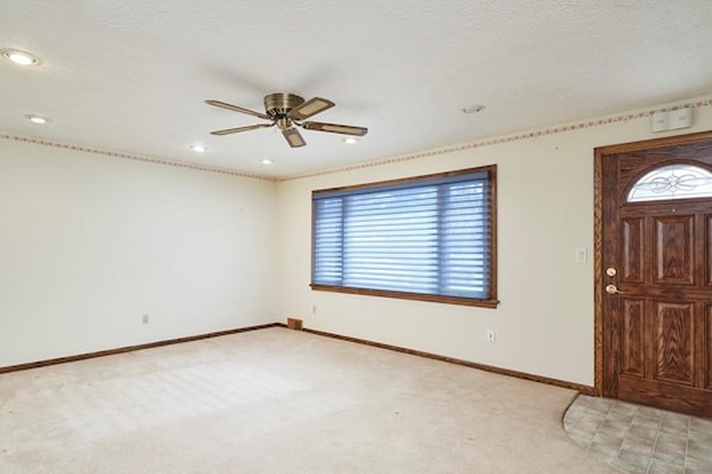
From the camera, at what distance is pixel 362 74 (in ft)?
9.06

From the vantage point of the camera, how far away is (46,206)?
4.45m

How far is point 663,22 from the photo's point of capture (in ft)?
7.10

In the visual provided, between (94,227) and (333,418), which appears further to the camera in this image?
(94,227)

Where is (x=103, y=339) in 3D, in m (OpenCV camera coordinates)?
(-2.89, 1.18, 4.82)

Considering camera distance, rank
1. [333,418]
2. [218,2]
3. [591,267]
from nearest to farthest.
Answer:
[218,2], [333,418], [591,267]

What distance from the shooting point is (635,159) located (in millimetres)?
3545

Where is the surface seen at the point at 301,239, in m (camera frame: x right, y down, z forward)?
(-0.82, 0.04, 6.41)

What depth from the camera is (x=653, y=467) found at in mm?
2466

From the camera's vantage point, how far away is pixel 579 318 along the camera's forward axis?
12.5ft

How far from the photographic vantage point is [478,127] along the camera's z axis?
3994 millimetres

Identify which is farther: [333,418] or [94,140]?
[94,140]

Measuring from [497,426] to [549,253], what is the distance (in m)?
1.74

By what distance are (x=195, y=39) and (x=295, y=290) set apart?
456 cm

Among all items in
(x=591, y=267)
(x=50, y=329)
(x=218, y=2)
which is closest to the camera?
(x=218, y=2)

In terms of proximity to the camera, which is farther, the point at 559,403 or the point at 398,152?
the point at 398,152

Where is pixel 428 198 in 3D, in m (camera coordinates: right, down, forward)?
(0.82, -0.44, 4.93)

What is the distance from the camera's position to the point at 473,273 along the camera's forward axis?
4505 mm

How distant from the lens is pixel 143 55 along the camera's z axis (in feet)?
8.11

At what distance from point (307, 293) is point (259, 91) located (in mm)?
3735

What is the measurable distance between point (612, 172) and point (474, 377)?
86.1 inches

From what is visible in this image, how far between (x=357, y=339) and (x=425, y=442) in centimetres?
287

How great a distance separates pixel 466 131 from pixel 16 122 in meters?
4.11
